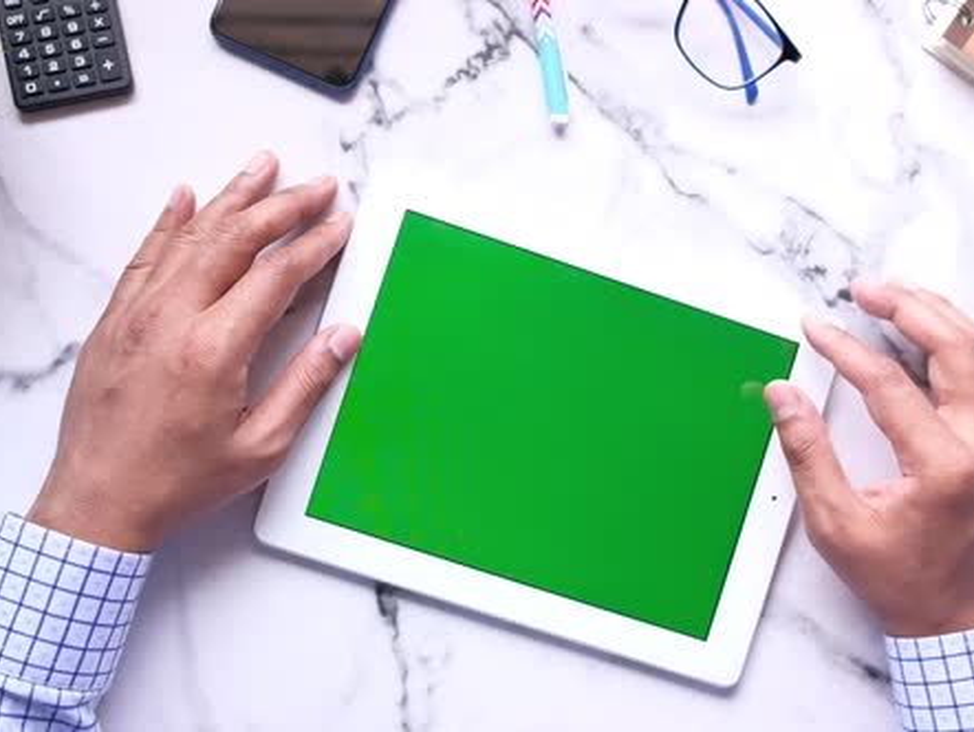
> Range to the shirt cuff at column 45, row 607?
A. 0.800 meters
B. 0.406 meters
A
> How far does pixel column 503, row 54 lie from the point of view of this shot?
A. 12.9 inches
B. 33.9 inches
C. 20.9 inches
B
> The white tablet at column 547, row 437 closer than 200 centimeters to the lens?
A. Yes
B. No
A
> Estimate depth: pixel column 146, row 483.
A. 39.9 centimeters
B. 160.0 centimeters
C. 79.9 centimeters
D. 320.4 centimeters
C
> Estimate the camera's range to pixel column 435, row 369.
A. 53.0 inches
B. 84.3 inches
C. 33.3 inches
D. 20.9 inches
C
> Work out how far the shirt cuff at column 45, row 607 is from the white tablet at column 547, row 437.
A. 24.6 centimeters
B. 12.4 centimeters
A
